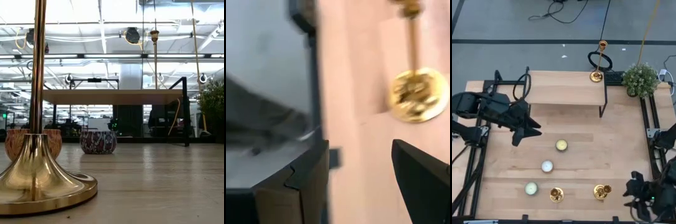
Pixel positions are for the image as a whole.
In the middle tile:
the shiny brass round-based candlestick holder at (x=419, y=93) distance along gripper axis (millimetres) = 134
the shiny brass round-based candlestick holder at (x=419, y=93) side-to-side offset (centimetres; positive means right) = 8.2
